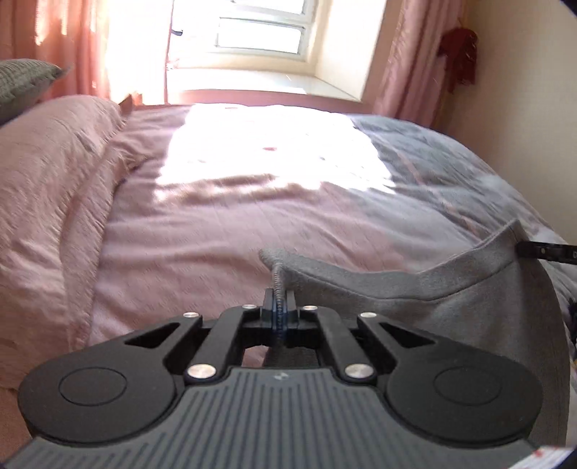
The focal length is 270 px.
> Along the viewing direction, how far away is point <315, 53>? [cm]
around 171.6 cm
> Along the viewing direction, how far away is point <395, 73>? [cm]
around 123.7 cm
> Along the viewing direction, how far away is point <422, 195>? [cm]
around 54.1 cm
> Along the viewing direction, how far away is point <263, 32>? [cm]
around 157.7 cm
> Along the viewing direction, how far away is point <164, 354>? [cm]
around 6.4 cm
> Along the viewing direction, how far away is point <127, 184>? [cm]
around 40.2 cm
